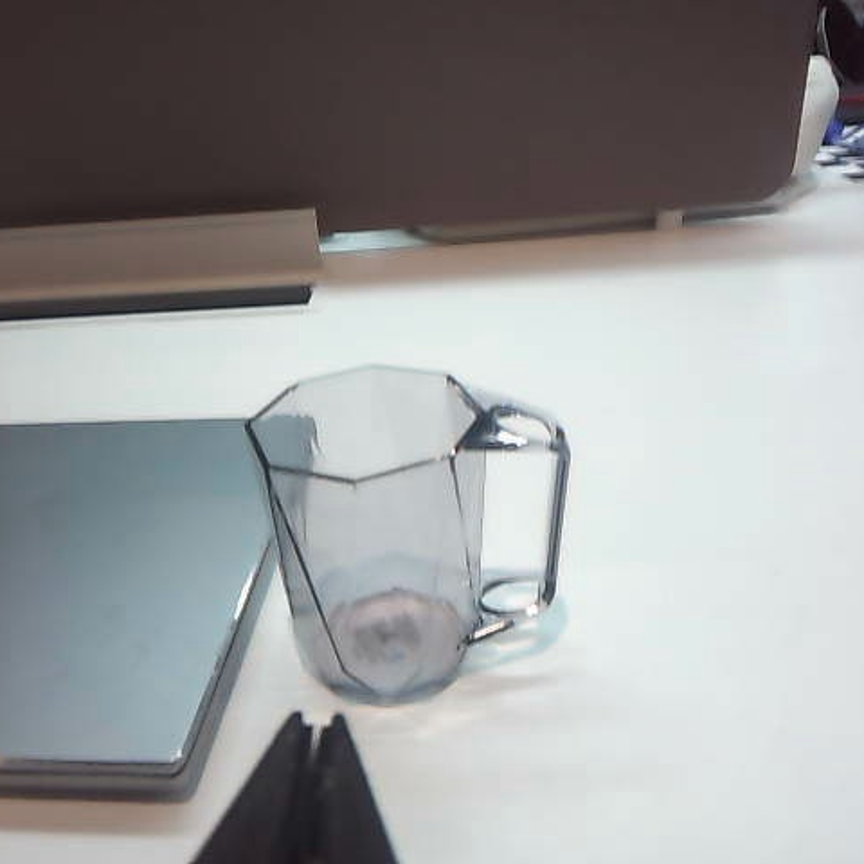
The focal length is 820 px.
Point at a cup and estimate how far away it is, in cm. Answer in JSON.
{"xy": [377, 533], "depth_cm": 26.1}
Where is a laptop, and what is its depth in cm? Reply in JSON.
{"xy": [27, 587], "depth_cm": 34.4}
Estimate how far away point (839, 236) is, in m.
0.702
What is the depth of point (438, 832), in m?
0.252
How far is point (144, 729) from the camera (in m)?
0.276
